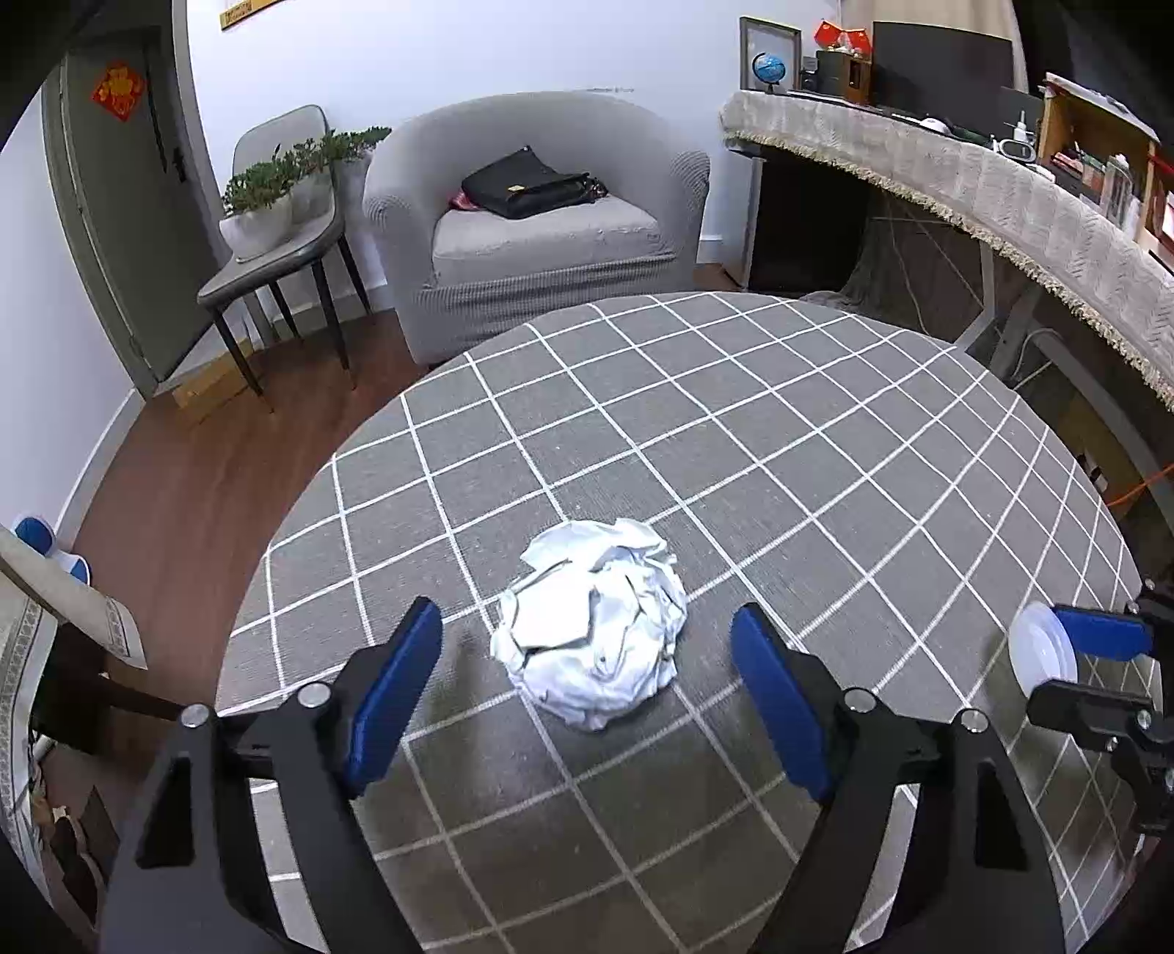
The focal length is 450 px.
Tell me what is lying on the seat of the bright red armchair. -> The armchair is grey, not red, and a black bag is lying on its seat.
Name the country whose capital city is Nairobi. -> Kenya
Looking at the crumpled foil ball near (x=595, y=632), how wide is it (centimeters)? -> 4.7 centimetres
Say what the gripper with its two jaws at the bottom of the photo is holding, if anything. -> Nothing, its jaws are open
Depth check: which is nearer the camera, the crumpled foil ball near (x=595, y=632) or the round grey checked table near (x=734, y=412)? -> the crumpled foil ball
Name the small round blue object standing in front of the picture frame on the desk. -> A globe
